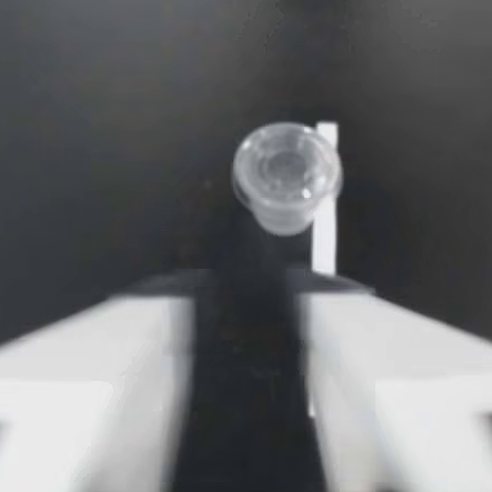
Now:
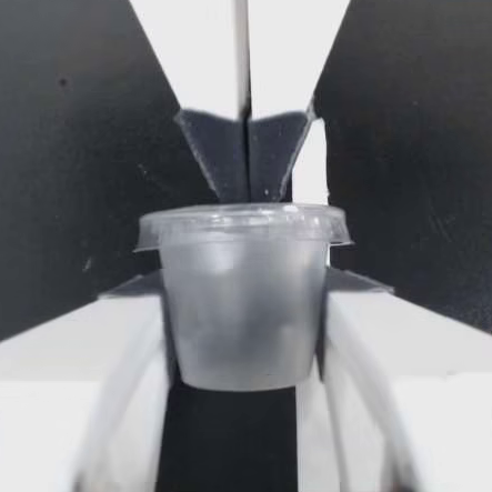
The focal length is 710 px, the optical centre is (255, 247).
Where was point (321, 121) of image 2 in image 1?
[334, 125]
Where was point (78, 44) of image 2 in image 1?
[207, 81]
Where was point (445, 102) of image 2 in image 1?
[400, 121]
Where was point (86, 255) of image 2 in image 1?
[210, 180]
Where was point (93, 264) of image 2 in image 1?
[214, 184]
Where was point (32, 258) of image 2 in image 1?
[182, 179]
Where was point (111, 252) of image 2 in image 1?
[223, 179]
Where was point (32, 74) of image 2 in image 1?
[182, 94]
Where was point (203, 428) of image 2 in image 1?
[267, 259]
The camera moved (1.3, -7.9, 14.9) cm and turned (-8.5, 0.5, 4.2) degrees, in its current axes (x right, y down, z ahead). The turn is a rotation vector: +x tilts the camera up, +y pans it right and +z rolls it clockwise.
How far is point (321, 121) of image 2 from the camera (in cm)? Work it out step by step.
Match in image 1: (334, 125)
Lens distortion: small
With the camera's turn undone = (334, 125) rotated by (8.5, -0.5, -4.2) degrees = (317, 8)
Shift in y = 8 - 121 = -113 px
Pixels from centre = 8 - 247 = -239 px
Depth = (focal length × move down - pixels from centre × move ahead) / shift = (710 × (-7.9) - (-239) × 14.9) / (-113) = (-5609 - (-3561.1)) / (-113) = -2047.9 / (-113) = 18.1 cm
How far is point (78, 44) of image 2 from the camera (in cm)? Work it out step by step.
Match in image 1: (207, 81)
Lens distortion: small
With the camera's turn undone = (207, 81) rotated by (8.5, -0.5, -4.2) degrees = (182, -31)
Shift in x = 182 - 78 = 104 px
Pixels from centre = 182 - 255 = -73 px
Depth = (focal length × move right - pixels from centre × move ahead) / shift = (710 × 1.3 - (-73) × 14.9) / 104 = (923 - (-1087.7)) / 104 = 2010.7 / 104 = 19.3 cm
